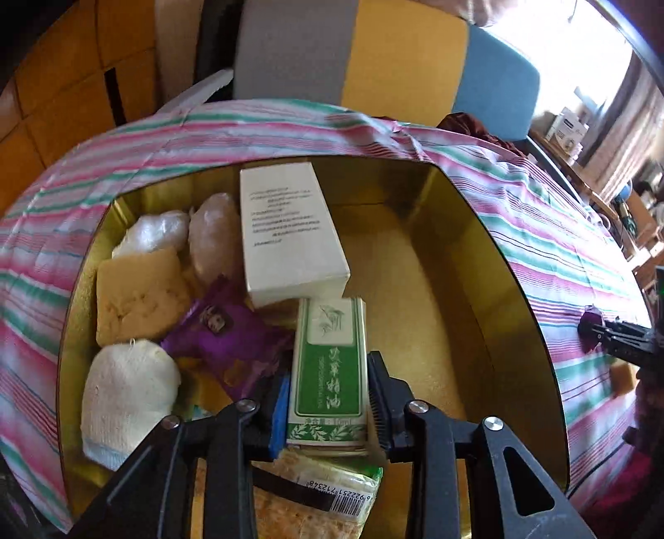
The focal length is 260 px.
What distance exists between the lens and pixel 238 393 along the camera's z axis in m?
0.111

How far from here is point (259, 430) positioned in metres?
0.071

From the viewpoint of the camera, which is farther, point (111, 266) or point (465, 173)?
point (465, 173)

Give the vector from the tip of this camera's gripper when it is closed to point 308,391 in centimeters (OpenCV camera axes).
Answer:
(-0.8, 0.3, -4.1)

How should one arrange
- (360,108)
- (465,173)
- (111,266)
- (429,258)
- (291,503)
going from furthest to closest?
(360,108)
(465,173)
(429,258)
(111,266)
(291,503)

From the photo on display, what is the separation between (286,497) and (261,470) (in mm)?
17

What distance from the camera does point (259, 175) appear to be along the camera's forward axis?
0.493 feet

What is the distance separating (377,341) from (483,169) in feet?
1.097

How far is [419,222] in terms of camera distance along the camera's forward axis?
21.8 centimetres

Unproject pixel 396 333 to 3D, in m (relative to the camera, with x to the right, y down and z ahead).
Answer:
(0.044, 0.029, 0.164)

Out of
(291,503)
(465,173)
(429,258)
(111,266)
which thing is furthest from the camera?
(465,173)

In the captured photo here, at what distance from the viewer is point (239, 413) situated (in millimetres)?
74

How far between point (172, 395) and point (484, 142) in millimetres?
588

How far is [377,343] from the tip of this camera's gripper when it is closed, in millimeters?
41

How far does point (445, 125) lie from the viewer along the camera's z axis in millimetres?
492

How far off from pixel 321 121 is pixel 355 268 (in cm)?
25.8

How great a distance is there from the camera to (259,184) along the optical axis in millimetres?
146

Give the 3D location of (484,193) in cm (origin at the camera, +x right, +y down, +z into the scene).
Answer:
(20.6, -12.9, 27.5)

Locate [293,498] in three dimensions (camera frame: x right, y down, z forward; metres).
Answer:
(-0.016, 0.093, 0.084)

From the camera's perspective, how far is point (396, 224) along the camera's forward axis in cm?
21.4

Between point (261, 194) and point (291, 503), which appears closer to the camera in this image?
point (291, 503)

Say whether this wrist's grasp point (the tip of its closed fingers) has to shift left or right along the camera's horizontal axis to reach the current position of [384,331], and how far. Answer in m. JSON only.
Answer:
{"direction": "right", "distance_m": 0.036}

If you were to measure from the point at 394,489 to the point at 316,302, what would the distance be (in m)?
0.120

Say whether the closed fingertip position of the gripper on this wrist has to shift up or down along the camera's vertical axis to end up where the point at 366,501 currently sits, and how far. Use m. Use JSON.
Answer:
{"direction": "down", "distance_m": 0.062}

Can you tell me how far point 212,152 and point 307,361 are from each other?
0.278 metres

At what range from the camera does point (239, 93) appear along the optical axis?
634 mm
